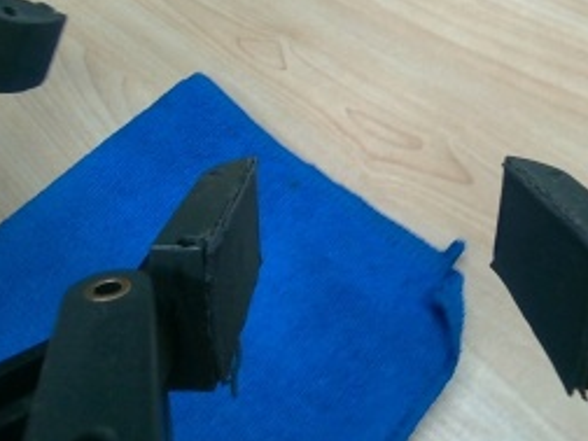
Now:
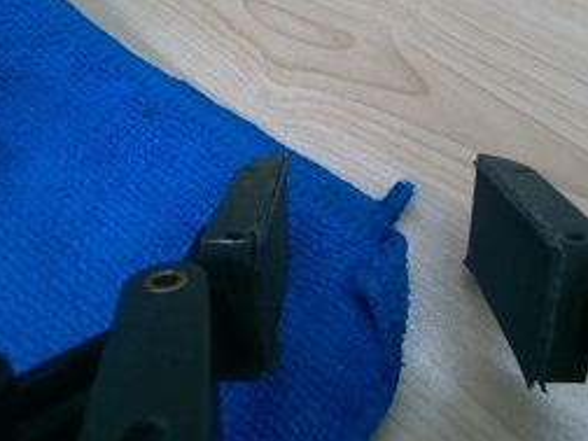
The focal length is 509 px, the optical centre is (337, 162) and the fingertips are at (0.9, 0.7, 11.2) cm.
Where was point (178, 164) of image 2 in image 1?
[315, 219]
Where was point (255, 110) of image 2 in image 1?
[359, 187]
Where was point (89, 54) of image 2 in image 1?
[253, 144]
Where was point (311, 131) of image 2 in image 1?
[395, 203]
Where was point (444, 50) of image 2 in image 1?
[483, 154]
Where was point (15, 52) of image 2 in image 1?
[208, 139]
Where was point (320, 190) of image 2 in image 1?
[406, 242]
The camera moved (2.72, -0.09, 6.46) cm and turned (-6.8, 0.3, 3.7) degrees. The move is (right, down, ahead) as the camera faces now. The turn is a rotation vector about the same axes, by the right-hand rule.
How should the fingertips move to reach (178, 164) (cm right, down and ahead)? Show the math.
Match in image 1: (315, 219)
Lens distortion: small
With the camera's turn undone = (315, 219) rotated by (6.8, -0.3, -3.7) degrees = (314, 160)
Shift in x = 314 - 178 = 136 px
Pixels from centre = 314 - 337 = -23 px
Depth = (focal length * move right - pixels from centre * move ahead) / shift = (509 * 2.72 - (-23) * 6.46) / 136 = (1384.48 - (-148.58)) / 136 = 1533.06 / 136 = 11.3 cm
Right of the camera = (x - centre x) * depth / focal length = (178 - 337) * 11.3 / 509 = -3.5 cm
Down from the camera = (y - centre y) * depth / focal length = (164 - 162) * 11.3 / 509 = 0.0 cm
Offset = (right, down, depth) - fingertips = (-3.5, 0.0, 11.3) - (0.9, 0.7, 11.2) = (-4.4, -0.7, 0.1) cm
Between the fingers? maybe
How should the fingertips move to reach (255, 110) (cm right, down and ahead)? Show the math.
Match in image 1: (359, 187)
Lens distortion: small
With the camera's turn undone = (359, 187) rotated by (6.8, -0.3, -3.7) degrees = (356, 125)
Shift in x = 356 - 255 = 101 px
Pixels from centre = 356 - 337 = 19 px
Depth = (focal length * move right - pixels from centre * move ahead) / shift = (509 * 2.72 - 19 * 6.46) / 101 = (1384.48 - 122.74) / 101 = 1261.74 / 101 = 12.5 cm
Right of the camera = (x - centre x) * depth / focal length = (255 - 337) * 12.5 / 509 = -2.0 cm
Down from the camera = (y - centre y) * depth / focal length = (110 - 162) * 12.5 / 509 = -1.3 cm
Offset = (right, down, depth) - fingertips = (-2.0, -1.3, 12.5) - (0.9, 0.7, 11.2) = (-2.9, -2.0, 1.3) cm
Between the fingers? no
